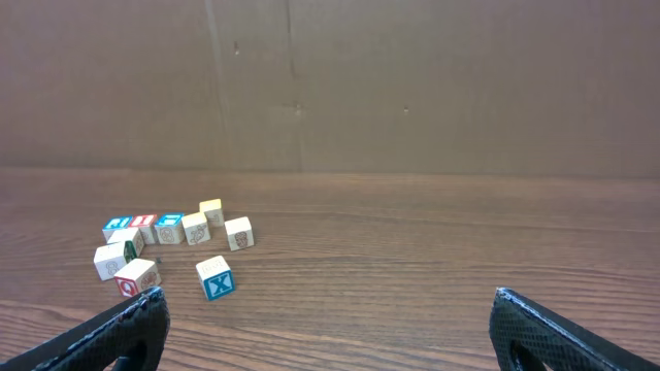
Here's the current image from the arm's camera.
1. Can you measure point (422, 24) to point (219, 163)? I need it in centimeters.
45.9
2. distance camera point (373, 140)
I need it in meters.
0.610
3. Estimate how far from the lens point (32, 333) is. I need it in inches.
13.0
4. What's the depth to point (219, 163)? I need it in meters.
0.692
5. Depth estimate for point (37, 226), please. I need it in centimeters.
52.3
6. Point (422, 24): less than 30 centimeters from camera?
no
